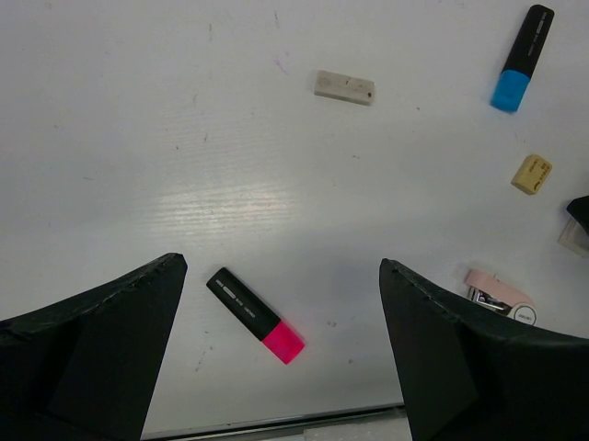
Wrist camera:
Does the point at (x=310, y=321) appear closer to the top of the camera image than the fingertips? No.
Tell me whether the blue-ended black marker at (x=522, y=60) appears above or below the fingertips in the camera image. The blue-ended black marker at (x=522, y=60) appears above the fingertips in the camera image.
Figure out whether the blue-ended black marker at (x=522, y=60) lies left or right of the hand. Right.
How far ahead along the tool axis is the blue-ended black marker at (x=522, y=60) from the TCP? That'd be 9.9 in.
